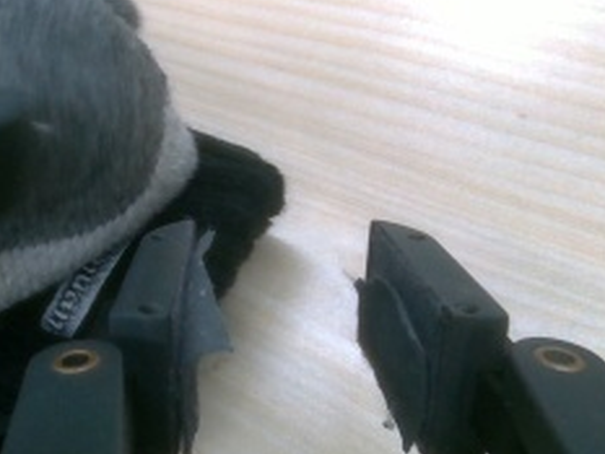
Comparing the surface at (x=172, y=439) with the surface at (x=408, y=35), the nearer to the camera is the surface at (x=172, y=439).
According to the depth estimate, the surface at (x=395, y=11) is 0.204 meters from the camera.
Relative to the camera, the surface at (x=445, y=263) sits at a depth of 0.090 meters.
